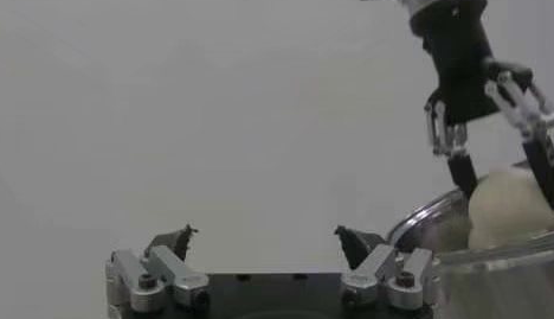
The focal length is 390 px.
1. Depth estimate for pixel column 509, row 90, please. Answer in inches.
Its depth is about 12.5 in.
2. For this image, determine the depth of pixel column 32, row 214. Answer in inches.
23.6 in.
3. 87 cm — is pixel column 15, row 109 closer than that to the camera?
Yes.
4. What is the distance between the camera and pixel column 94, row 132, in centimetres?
Close to 61.6 cm.
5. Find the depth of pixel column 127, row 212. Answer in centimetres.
Somewhere near 62.0 cm.
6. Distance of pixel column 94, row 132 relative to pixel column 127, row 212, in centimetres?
~14.3 cm
